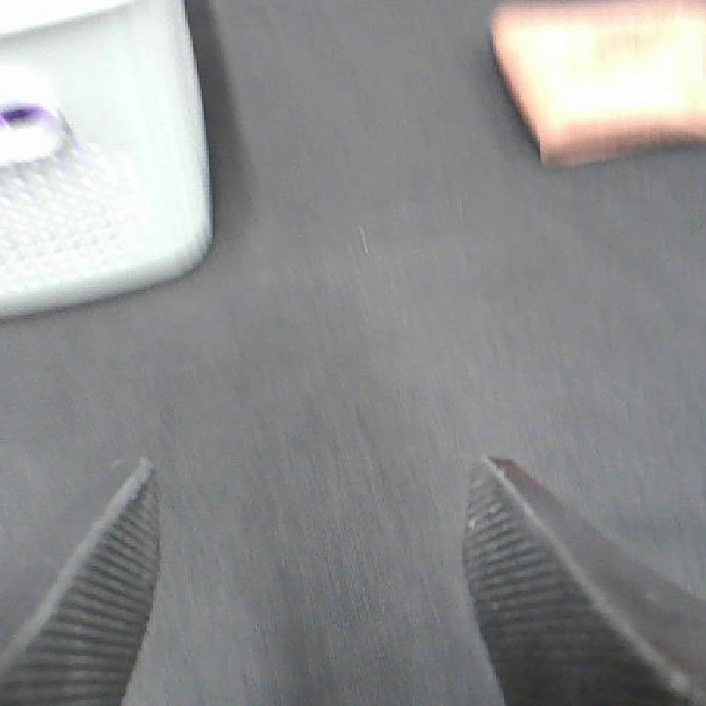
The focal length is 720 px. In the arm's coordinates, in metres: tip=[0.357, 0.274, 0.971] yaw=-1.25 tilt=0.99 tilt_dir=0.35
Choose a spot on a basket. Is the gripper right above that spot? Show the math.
Basket: at (27, 177)
Where the gripper would land: below the image
Offset right in the image ≈ -0.146 m
Offset up in the image ≈ 0.227 m
Image right, in the arm's axes = (cos(yaw), sin(yaw)) = (cos(-1.25), sin(-1.25)) = (0.315, -0.949)
Image up, in the arm's axes = (-sin(yaw), cos(yaw)) = (0.949, 0.315)
Move = offset right × image right + offset up × image up = -0.146 × (0.315, -0.949) + 0.227 × (0.949, 0.315) = (0.169, 0.210) m
Goal = tip + move = (0.357, 0.274) + (0.169, 0.210) = (0.526, 0.484) m
Length of the move = √(0.169² + 0.210²) = 0.270 m
Lined up (within 0.02 m)? 0.270 ≥ 0.02, so no
